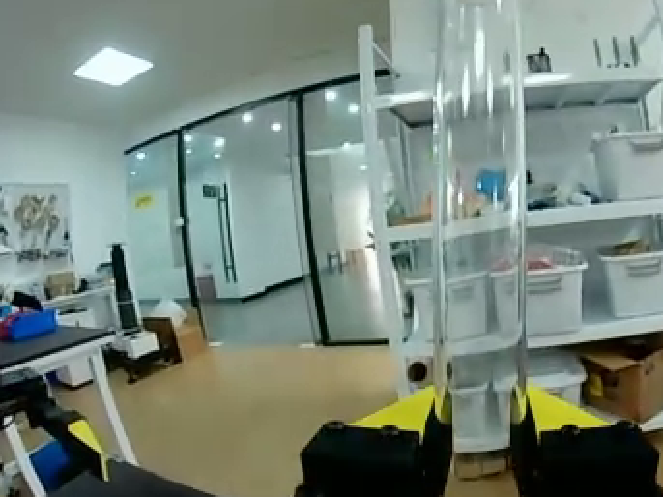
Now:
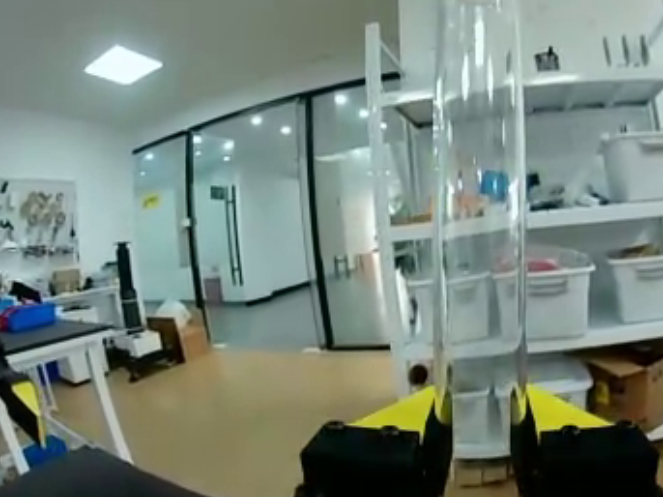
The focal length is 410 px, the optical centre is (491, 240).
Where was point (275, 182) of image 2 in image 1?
[267, 179]
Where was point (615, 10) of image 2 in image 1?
[605, 5]
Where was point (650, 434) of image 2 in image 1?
[643, 425]
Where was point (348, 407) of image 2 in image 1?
[347, 403]
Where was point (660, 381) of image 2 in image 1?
[652, 375]
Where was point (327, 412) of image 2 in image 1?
[326, 410]
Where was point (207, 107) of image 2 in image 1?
[198, 106]
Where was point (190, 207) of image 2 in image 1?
[183, 206]
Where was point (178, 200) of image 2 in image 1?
[171, 199]
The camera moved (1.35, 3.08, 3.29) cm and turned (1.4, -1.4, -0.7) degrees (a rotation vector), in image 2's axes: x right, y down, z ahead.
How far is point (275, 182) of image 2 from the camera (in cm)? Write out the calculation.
Match in image 1: (267, 179)
Lens distortion: too large to triangulate
Estimated depth ≈ 345.2 cm
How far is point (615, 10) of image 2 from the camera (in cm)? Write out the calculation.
Match in image 1: (605, 5)
Lens distortion: too large to triangulate
Estimated depth ≈ 168.7 cm
